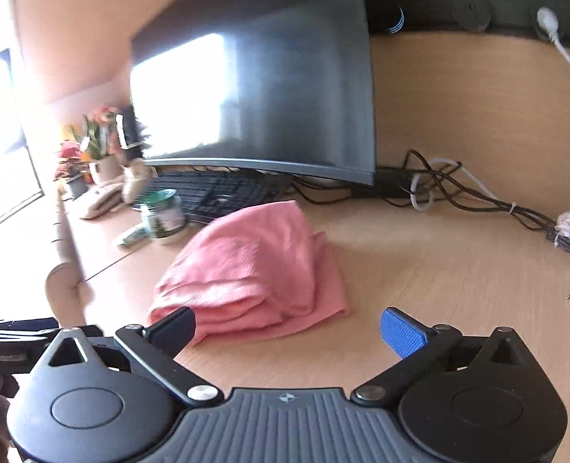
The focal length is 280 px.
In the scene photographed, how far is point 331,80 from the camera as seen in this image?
29.5 cm

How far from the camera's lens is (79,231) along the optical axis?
597 mm

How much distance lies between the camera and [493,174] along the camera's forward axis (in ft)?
1.163

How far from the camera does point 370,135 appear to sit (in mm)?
292

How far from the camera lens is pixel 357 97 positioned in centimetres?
28.2

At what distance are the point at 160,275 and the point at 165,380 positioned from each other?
0.346m

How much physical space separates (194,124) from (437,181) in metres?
0.453

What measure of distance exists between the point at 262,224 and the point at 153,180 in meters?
0.470

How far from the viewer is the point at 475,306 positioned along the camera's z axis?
0.228 m

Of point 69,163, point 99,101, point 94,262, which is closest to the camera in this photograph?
point 94,262

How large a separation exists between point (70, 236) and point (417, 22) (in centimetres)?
82.1

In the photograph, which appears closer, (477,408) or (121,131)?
(477,408)

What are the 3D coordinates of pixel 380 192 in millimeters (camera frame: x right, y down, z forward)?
(164, -68, 459)

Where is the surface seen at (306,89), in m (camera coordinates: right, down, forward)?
(0.027, -0.181, 0.322)

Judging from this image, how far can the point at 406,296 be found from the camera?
0.864 feet

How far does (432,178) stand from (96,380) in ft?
1.456

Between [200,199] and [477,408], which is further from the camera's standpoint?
[200,199]

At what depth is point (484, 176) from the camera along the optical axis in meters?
0.367

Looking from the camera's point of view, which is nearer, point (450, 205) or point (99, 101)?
point (450, 205)

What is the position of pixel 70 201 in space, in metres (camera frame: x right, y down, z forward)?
(-0.901, -0.133, 0.917)

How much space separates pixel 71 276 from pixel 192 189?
29.1 centimetres

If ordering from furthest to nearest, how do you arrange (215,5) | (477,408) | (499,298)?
(215,5) → (499,298) → (477,408)

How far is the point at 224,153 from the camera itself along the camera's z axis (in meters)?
0.489
